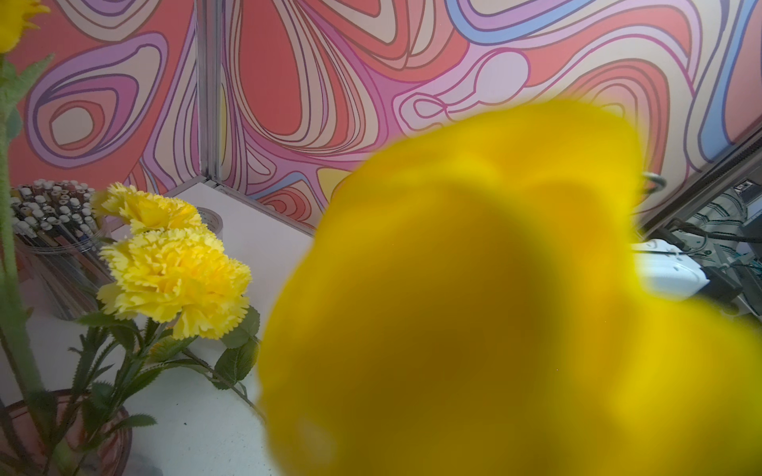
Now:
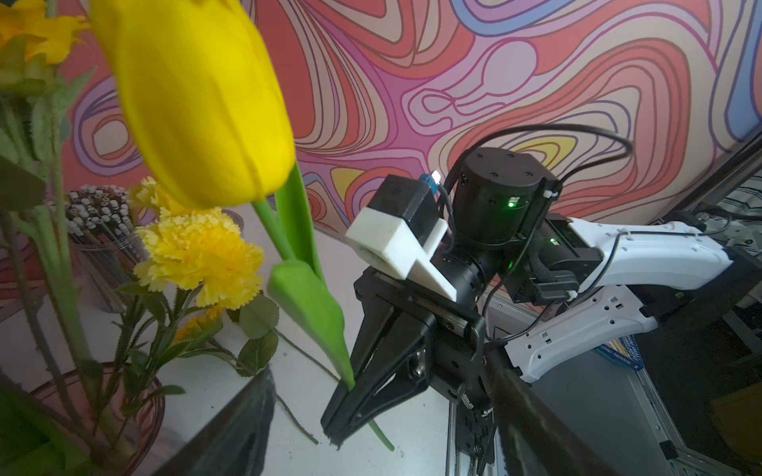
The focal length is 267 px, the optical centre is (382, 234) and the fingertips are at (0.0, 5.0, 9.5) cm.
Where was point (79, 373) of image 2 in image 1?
[27, 404]
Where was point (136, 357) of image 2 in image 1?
[98, 388]
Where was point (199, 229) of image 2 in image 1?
[177, 248]
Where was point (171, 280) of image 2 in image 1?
[143, 311]
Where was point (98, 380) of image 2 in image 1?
[51, 412]
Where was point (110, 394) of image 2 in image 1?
[66, 426]
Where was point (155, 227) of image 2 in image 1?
[125, 248]
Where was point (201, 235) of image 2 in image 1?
[179, 256]
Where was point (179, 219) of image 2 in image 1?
[153, 234]
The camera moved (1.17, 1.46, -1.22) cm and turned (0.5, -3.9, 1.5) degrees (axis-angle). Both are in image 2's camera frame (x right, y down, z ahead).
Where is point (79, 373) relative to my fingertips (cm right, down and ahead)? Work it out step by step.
In image 1: (27, 404)
Lens distortion: small
Corrected for the turn = (27, 404) rotated by (-0.5, 3.9, -1.5) degrees = (76, 402)
Disparity in y = 402 − 373 = 29 px
Pixels from centre = 402 − 234 = 168 px
Depth = (focal length × move down − pixels from centre × move ahead) ÷ disparity = (267 × 1.46 − 168 × (-1.22)) ÷ 29 = (389.82 − (-204.96)) ÷ 29 = 594.78 ÷ 29 = 20.5 cm
Right of the camera ≈ -23.4 cm
Down from the camera ≈ 10.1 cm
From the fingertips = (right, down, depth) − fingertips = (-23.4, 10.1, 20.5) − (0.0, 5.0, 9.5) = (-23.4, 5.1, 11.0) cm
If I closed now, would that point be between the fingertips? no
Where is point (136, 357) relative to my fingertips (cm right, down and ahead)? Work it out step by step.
In image 1: (98, 388)
Lens distortion: small
Corrected for the turn = (98, 388) rotated by (-0.5, 3.9, -1.5) degrees = (137, 388)
Disparity in y = 388 − 357 = 31 px
Pixels from centre = 388 − 234 = 154 px
Depth = (focal length × move down − pixels from centre × move ahead) ÷ disparity = (267 × 1.46 − 154 × (-1.22)) ÷ 31 = (389.82 − (-187.88)) ÷ 31 = 577.7 ÷ 31 = 18.6 cm
Right of the camera ≈ -17.3 cm
Down from the camera ≈ 8.1 cm
From the fingertips = (right, down, depth) − fingertips = (-17.3, 8.1, 18.6) − (0.0, 5.0, 9.5) = (-17.3, 3.1, 9.1) cm
If I closed now, would that point be between the fingertips? no
